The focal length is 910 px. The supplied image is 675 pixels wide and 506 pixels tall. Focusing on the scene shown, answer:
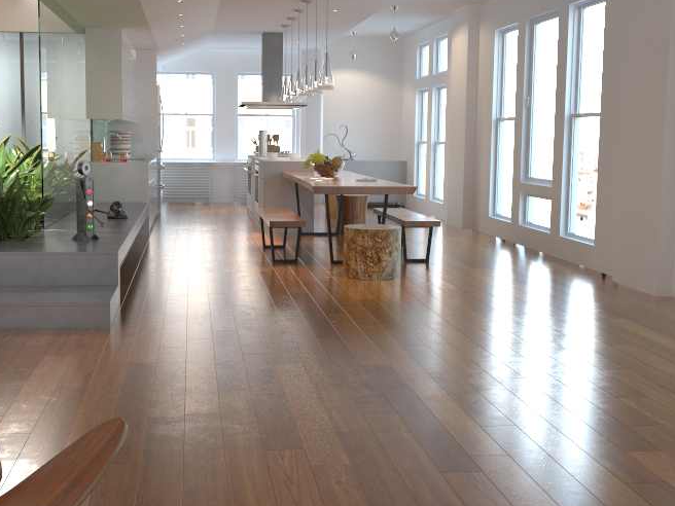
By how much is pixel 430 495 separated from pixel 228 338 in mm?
2323

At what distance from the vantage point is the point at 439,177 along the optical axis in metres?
13.0

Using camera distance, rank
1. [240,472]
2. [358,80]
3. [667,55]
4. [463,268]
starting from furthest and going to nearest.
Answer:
[358,80] → [463,268] → [667,55] → [240,472]

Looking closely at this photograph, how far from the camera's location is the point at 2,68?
33.6 feet

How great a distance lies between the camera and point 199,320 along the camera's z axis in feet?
18.1

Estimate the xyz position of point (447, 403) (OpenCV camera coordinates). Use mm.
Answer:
(461, 637, 3908)

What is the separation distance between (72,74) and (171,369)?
17.3 ft

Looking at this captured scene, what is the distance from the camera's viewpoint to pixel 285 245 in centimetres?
915

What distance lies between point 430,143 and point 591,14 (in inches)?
201

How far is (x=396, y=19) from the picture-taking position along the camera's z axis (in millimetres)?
12394

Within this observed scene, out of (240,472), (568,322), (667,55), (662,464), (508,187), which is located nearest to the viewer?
(240,472)

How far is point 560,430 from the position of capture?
3592mm

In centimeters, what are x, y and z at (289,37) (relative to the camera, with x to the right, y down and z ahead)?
(-69, -310, 1306)

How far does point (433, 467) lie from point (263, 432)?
685 millimetres

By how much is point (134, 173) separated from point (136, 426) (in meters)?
6.82

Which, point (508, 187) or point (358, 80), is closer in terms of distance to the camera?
point (508, 187)

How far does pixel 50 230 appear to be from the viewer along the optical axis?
6.96 m

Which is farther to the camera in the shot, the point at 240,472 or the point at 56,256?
the point at 56,256

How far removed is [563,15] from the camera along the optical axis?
28.0ft

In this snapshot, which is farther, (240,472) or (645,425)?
(645,425)

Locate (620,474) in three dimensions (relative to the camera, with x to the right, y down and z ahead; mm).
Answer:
(948, 743, 3140)

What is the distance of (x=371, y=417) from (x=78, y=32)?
6.87m

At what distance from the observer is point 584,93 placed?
838 centimetres
